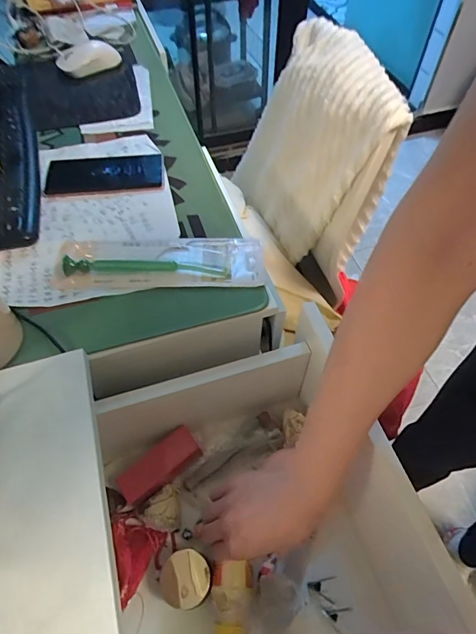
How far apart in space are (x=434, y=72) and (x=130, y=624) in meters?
2.093

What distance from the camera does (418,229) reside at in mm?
245

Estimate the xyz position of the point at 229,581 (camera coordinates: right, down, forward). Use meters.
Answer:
(-0.008, 0.257, 0.397)

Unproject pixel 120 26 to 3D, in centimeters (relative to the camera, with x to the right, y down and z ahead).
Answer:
(-24.2, -60.0, 84.5)

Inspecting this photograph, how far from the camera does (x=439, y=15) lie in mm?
1631

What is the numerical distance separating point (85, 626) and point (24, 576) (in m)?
0.055

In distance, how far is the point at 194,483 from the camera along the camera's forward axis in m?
0.473

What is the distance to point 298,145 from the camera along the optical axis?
642mm

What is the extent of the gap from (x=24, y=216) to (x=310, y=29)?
0.525 m

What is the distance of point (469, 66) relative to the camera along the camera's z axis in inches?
71.11

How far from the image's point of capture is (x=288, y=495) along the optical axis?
34.6 cm

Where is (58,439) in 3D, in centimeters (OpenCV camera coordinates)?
(-15.3, 10.4, 34.7)

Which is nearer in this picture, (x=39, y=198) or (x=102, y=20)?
(x=39, y=198)

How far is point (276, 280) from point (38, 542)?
1.728ft

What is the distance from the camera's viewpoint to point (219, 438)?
0.512 metres

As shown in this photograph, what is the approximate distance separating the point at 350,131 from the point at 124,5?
2.213ft

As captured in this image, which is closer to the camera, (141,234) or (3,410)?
(3,410)

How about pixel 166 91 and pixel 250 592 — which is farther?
pixel 166 91

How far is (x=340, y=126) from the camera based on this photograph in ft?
1.852

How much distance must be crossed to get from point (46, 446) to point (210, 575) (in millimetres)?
214

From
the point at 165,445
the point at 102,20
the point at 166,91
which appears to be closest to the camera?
the point at 165,445

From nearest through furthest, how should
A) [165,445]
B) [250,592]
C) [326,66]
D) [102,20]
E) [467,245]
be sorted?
[467,245], [250,592], [165,445], [326,66], [102,20]

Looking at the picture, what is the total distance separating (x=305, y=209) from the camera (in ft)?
2.192
